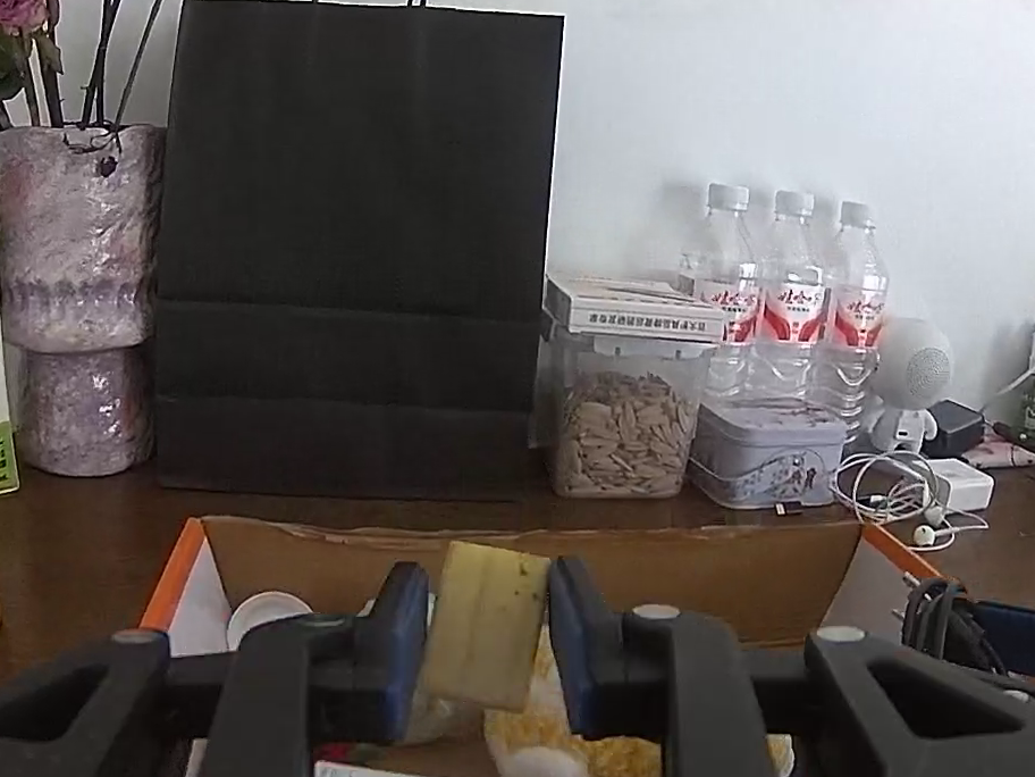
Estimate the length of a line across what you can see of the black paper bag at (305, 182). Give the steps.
True size ≈ 24.8 cm
Endpoints: (166, 172), (549, 202)
Apparent size = √((549 − 166)² + (202 − 172)²) = 384 px
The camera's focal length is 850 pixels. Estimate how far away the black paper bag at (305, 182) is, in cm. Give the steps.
Distance from the camera = focal length × true size ÷ apparent size = 850 × 24.8 ÷ 384 = 54.9 cm
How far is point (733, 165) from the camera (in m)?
0.67
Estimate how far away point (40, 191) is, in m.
0.48
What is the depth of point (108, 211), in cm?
50.0
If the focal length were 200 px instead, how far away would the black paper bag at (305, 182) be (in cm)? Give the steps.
Distance from the camera = focal length × true size ÷ apparent size = 200 × 24.8 ÷ 384 = 12.9 cm
